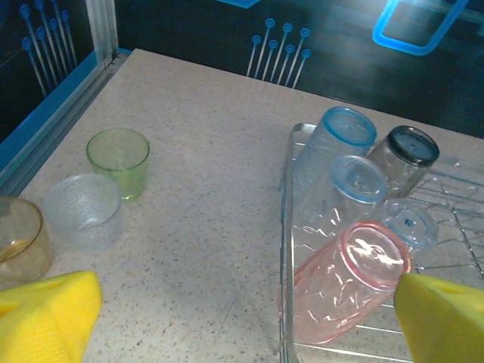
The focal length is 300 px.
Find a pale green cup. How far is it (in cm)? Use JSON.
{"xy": [118, 160], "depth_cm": 41.1}
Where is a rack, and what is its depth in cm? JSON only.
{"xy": [287, 228], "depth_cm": 30.3}
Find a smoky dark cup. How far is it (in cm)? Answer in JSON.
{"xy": [404, 155], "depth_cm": 33.2}
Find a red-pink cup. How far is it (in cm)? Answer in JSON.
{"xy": [352, 280], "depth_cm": 22.8}
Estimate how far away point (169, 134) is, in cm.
50.5
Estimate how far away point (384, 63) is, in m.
0.623
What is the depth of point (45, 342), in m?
0.071
